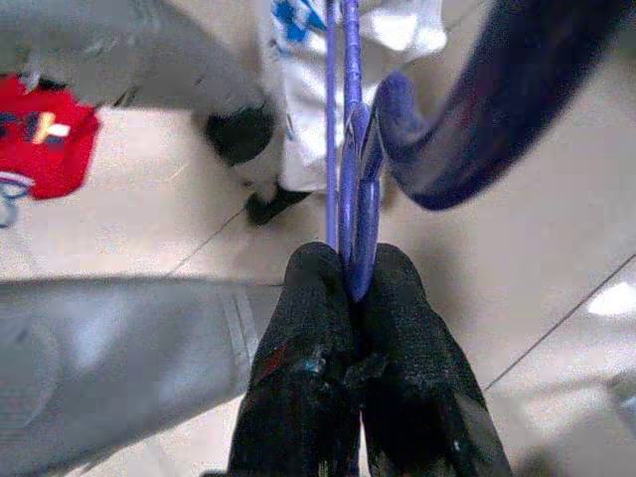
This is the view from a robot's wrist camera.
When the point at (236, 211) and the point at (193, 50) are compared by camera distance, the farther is the point at (236, 211).
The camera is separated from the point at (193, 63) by 0.357 meters.
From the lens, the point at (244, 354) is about 0.245 meters away.
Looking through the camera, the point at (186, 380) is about 0.211 meters away.
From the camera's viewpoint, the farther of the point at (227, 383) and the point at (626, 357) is the point at (626, 357).
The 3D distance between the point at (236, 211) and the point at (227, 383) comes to 0.615 meters.
